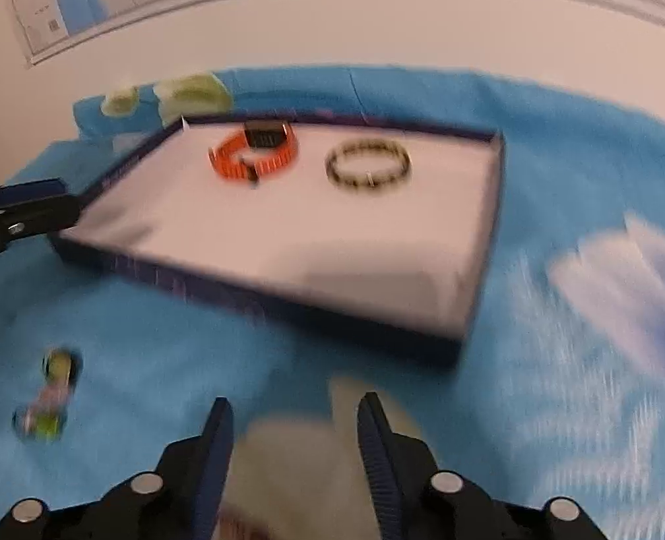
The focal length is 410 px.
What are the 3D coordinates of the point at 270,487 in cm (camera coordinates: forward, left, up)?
(14.0, 2.3, -8.5)

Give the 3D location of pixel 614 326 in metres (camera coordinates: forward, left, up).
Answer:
(0.172, -0.148, -0.025)

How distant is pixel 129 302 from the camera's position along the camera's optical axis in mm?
225

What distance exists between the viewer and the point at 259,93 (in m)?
0.403

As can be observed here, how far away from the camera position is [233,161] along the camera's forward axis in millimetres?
294

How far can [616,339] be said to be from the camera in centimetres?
16.6

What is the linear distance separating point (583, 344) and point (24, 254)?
0.421 meters

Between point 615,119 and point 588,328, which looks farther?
point 615,119

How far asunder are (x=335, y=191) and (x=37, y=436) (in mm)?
242

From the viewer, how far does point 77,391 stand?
18.0 centimetres

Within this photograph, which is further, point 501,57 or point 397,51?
point 397,51

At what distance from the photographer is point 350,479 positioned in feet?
0.459

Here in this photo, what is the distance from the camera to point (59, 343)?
207mm

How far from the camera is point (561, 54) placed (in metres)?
0.279

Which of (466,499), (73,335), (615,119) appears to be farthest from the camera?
(615,119)

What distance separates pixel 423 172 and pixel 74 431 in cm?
27.5

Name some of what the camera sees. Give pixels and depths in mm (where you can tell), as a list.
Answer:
- blue tablecloth (586, 169): 277 mm
- shallow tray (474, 272)

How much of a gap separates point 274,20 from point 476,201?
28.3 centimetres
